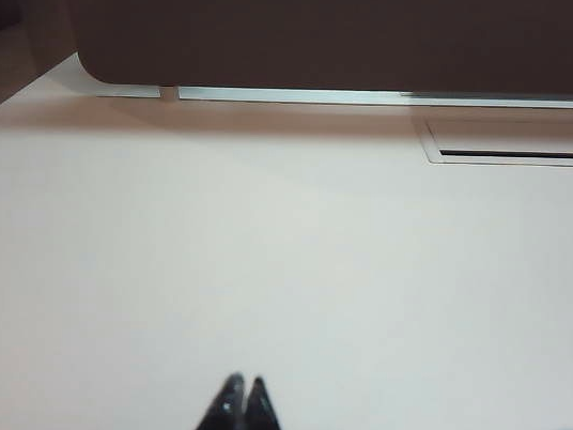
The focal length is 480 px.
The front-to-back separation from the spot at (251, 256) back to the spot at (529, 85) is 22.3 cm.
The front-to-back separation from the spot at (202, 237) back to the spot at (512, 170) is 9.2 cm.
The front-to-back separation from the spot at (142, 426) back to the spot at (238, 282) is 9.0 cm.
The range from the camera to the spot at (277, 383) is 26.9 cm.
